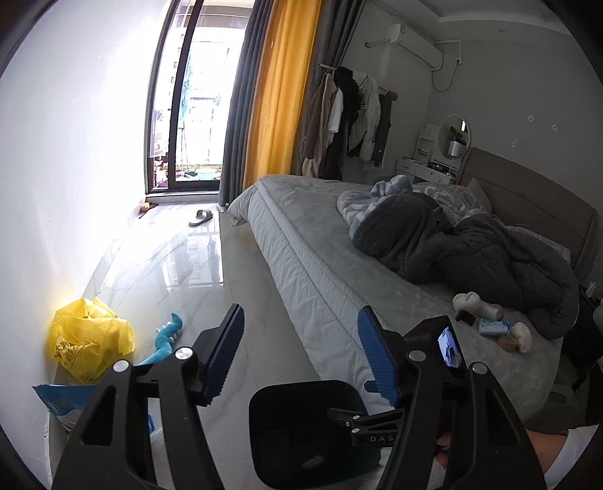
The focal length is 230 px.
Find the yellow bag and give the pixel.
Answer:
[91, 343]

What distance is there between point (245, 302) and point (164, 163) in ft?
5.704

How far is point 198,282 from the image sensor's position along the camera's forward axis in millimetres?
1027

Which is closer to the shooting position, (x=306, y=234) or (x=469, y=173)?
(x=306, y=234)

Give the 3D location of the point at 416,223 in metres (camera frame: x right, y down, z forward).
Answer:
(0.278, -0.062, 0.500)

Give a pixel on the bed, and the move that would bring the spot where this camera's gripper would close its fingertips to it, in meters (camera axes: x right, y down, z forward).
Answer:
[320, 256], offset (0.053, -0.017, 0.448)

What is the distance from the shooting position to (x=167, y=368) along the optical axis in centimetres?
6.7

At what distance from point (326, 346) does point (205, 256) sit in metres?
0.964

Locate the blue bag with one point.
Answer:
(60, 403)

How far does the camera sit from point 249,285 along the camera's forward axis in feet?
3.569

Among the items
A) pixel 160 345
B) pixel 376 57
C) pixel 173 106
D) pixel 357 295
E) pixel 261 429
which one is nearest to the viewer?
pixel 261 429

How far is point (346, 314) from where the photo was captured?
1.472 ft

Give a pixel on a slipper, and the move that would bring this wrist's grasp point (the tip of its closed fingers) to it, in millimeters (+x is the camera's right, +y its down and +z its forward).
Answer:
(202, 217), offset (-733, -279, 1496)

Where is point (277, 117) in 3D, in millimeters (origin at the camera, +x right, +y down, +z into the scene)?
(-179, -1095, 1685)

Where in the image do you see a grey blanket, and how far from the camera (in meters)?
[471, 249], 0.533 meters

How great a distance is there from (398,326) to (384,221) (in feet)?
0.803

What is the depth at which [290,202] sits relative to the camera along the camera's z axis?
867mm

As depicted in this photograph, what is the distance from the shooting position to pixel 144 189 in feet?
5.702

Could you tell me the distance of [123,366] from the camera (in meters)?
0.062

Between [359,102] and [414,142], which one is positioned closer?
[359,102]

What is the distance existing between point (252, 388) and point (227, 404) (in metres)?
0.100

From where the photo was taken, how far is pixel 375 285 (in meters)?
0.462
